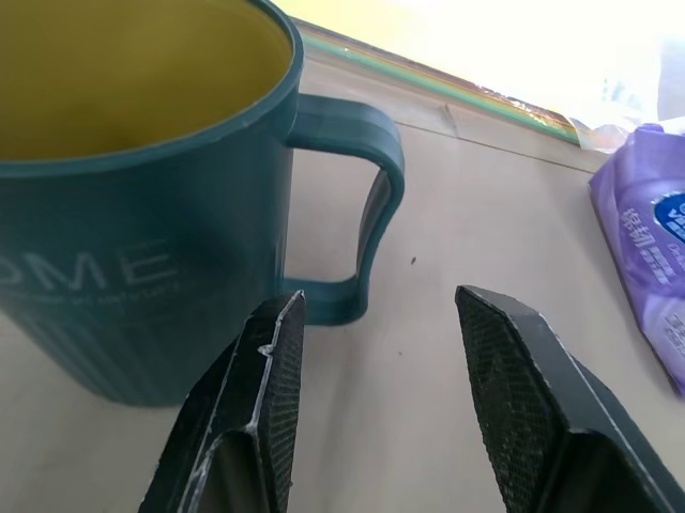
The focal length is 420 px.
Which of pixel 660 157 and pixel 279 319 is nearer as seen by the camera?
pixel 279 319

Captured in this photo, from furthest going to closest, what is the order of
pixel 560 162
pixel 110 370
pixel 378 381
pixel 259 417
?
pixel 560 162, pixel 378 381, pixel 110 370, pixel 259 417

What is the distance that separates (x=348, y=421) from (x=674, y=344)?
161 mm

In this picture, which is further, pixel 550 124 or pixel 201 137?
pixel 550 124

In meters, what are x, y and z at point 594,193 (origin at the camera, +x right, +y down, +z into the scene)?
(0.167, -0.040, 0.271)

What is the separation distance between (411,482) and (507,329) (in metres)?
0.074

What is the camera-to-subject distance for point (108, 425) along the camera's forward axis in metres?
0.118

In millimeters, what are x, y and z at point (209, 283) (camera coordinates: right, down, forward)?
(-26, 6, 85)

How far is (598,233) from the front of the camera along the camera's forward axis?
0.246 meters

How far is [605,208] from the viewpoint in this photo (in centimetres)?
25.3

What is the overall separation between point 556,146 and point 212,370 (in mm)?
319

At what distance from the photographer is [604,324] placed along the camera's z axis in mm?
198

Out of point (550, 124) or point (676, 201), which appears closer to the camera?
point (676, 201)

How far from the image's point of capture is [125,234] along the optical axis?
0.067 meters

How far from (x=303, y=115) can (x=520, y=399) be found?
0.070 metres

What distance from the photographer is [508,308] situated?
0.252 ft

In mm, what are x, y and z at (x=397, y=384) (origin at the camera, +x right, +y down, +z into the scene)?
(20, 43, 141)

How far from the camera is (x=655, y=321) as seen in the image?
199mm

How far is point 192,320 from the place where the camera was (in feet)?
0.301

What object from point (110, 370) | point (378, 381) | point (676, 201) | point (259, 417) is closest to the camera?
point (259, 417)

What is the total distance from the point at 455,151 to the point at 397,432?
20.1cm

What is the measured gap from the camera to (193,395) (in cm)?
6.4

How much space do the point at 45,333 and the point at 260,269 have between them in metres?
0.047
